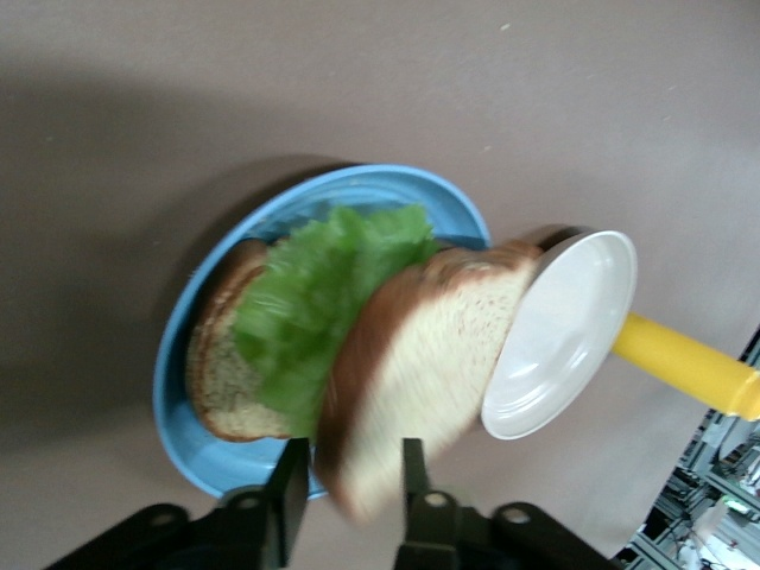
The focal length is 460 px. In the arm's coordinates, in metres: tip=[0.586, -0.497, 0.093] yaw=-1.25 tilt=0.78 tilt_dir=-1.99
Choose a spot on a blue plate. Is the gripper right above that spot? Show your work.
Blue plate: pixel (220, 466)
Where the gripper would land: (330, 433)
Error right in the picture ~ -0.033 m
Error up in the picture ~ -0.069 m
Picture right, in the arm's axes = (cos(yaw), sin(yaw)) = (cos(-1.25), sin(-1.25)) = (0.315, -0.949)
Picture up, in the arm's axes = (-sin(yaw), cos(yaw)) = (0.949, 0.315)
Move = error right * picture right + error up * picture up = -0.033 * (0.315, -0.949) + (-0.069) * (0.949, 0.315) = (-0.076, 0.010) m
Target = tip + move = (0.586, -0.497) + (-0.076, 0.010) = (0.510, -0.487) m
Length of the move = sqrt((-0.076)**2 + 0.010**2) = 0.077 m
Lined up (within 0.02 m)? 0.077 >= 0.02, so no
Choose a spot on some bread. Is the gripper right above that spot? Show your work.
Bread: pixel (420, 350)
Where the gripper would land: (330, 433)
Error right in the picture ~ 0.043 m
Error up in the picture ~ 0.021 m
Picture right, in the arm's axes = (cos(yaw), sin(yaw)) = (cos(-1.25), sin(-1.25)) = (0.315, -0.949)
Picture up, in the arm's axes = (-sin(yaw), cos(yaw)) = (0.949, 0.315)
Move = error right * picture right + error up * picture up = 0.043 * (0.315, -0.949) + 0.021 * (0.949, 0.315) = (0.033, -0.034) m
Target = tip + move = (0.586, -0.497) + (0.033, -0.034) = (0.619, -0.531) m
Length of the move = sqrt(0.033**2 + (-0.034)**2) = 0.047 m
Lined up (within 0.02 m)? 0.047 >= 0.02, so no
